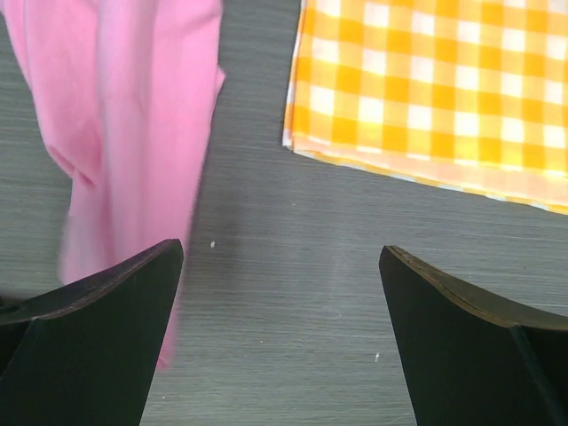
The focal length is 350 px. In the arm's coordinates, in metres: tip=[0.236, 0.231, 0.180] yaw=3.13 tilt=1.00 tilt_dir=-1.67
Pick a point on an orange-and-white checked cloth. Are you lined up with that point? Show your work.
Orange-and-white checked cloth: pixel (442, 93)
Spot straight below the gripper: (257, 254)
Error right in the image: about 0.186 m
Error up in the image: about 0.165 m
Image right, in the arm's axes = (cos(yaw), sin(yaw)) = (cos(3.13), sin(3.13)) = (-1.000, 0.012)
Image up, in the arm's axes = (-sin(yaw), cos(yaw)) = (-0.012, -1.000)
Move = error right * image right + error up * image up = 0.186 * (-1.000, 0.012) + 0.165 * (-0.012, -1.000) = (-0.188, -0.163) m
New position = tip + move = (0.236, 0.231) + (-0.188, -0.163) = (0.048, 0.068) m
Length of the move = sqrt((-0.188)^2 + (-0.163)^2) = 0.249 m
Lined up (within 0.02 m)? 0.249 >= 0.02, so no
